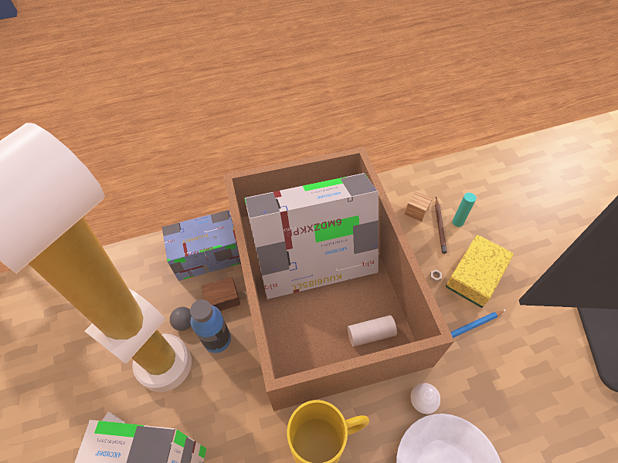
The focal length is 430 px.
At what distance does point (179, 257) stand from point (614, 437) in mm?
714

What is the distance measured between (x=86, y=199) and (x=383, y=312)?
554 millimetres

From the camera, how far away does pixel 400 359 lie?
587 millimetres

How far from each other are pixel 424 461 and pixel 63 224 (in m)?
0.566

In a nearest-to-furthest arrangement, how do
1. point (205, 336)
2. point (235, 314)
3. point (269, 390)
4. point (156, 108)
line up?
point (269, 390)
point (205, 336)
point (235, 314)
point (156, 108)

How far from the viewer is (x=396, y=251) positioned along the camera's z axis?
693mm

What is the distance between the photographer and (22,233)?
0.242 m

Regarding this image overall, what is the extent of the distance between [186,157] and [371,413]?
1.491 m

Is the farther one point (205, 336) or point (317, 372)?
point (205, 336)

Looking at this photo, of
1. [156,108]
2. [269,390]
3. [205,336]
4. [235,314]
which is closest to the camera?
[269,390]

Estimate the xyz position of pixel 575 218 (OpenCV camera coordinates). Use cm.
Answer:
(52.1, -2.5, 83.6)

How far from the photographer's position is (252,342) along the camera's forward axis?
2.308 ft

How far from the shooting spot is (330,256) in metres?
0.699

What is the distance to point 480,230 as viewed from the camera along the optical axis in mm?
823

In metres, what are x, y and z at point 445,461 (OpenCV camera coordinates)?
(0.192, 0.325, 0.601)

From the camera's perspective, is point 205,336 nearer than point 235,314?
Yes

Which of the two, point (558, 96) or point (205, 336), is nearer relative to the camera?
point (205, 336)

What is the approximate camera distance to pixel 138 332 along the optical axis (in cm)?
51.8

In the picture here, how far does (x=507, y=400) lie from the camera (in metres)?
0.649

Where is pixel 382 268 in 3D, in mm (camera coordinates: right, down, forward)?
(134, 68, 774)

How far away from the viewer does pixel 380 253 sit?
785 millimetres

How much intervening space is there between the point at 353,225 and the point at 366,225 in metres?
0.022

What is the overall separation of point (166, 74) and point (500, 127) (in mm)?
1647
